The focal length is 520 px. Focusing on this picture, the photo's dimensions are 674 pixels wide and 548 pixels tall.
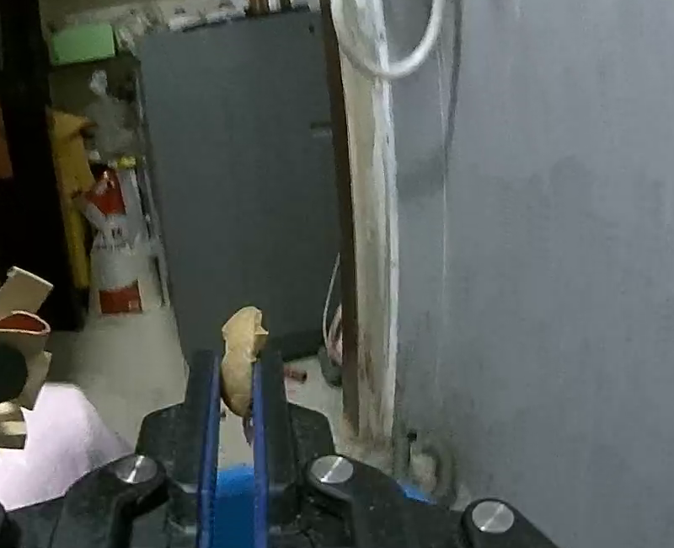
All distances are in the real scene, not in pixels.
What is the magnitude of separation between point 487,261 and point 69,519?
29.68 inches

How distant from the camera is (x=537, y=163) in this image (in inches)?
23.98

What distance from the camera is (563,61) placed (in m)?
0.512

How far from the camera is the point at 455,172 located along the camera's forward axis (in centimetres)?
80.9

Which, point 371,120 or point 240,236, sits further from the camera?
point 240,236

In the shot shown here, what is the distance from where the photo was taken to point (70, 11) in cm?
159.3

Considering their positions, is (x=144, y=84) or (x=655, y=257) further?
(x=144, y=84)

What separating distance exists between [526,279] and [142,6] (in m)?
1.752

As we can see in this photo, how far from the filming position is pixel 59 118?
1436 millimetres

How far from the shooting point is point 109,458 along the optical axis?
1.157ft

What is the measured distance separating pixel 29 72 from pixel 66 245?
0.575m

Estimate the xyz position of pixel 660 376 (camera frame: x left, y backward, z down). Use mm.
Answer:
(-336, -449, 107)

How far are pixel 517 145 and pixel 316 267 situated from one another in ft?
2.289

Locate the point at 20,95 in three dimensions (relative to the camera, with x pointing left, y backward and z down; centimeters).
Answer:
(94.4, -129.0, -54.2)

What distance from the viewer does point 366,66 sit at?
658mm

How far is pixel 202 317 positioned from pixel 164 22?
47.19 inches

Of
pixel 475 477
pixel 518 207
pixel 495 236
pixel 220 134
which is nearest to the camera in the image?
pixel 518 207

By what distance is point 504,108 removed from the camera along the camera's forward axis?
0.649 meters

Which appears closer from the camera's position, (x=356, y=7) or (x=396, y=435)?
(x=356, y=7)

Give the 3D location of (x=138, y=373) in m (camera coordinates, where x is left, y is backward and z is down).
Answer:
(0.532, -1.323, 0.280)

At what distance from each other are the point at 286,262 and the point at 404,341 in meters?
0.401

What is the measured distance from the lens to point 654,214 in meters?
0.438

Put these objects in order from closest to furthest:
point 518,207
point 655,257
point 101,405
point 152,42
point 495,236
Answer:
1. point 655,257
2. point 518,207
3. point 495,236
4. point 152,42
5. point 101,405
